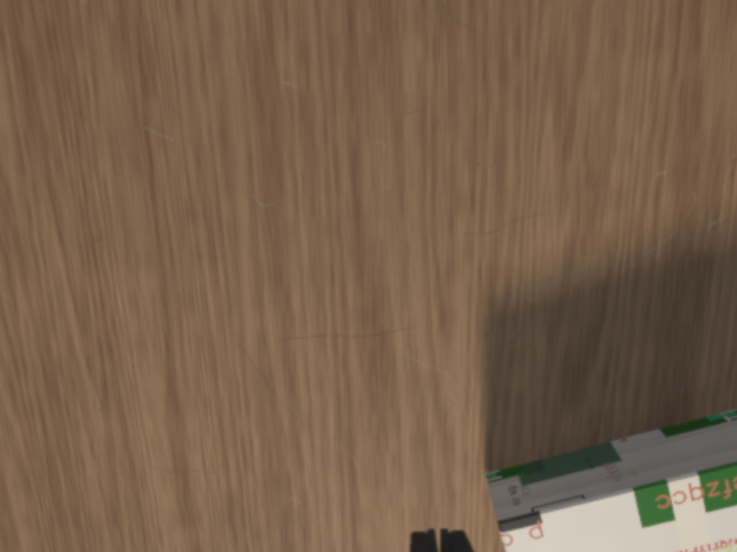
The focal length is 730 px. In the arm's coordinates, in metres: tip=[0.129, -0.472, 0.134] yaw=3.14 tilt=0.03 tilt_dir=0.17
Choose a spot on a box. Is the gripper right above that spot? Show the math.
Box: pixel (669, 522)
Spot straight below the gripper: (416, 353)
Gap right in the picture ≈ 0.067 m
Gap up in the picture ≈ -0.041 m
Picture right, in the arm's axes = (cos(yaw), sin(yaw)) = (cos(3.14), sin(3.14)) = (-1.000, 0.002)
Picture up, in the arm's axes = (-sin(yaw), cos(yaw)) = (-0.002, -1.000)
Move = gap right · picture right + gap up · picture up = 0.067 · (-1.000, 0.002) + (-0.041) · (-0.002, -1.000) = (-0.067, 0.041) m
New position = tip + move = (0.129, -0.472) + (-0.067, 0.041) = (0.062, -0.431) m
Length of the move = √((-0.067)² + 0.041²) = 0.079 m
Lined up (within 0.02 m)? 0.079 ≥ 0.02, so no
